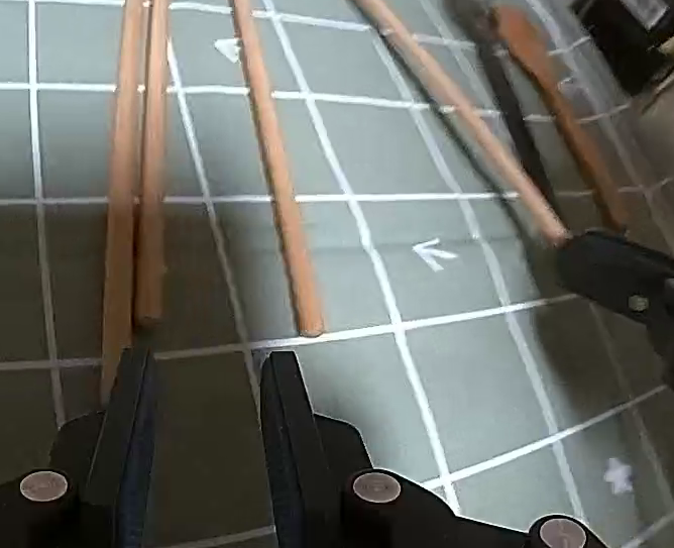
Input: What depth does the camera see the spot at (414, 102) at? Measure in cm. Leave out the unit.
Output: 25.3
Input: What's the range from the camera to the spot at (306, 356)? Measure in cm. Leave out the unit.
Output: 17.0
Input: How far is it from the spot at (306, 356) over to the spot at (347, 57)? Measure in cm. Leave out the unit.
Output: 13.8
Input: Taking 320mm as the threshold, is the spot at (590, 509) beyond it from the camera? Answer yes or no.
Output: No.
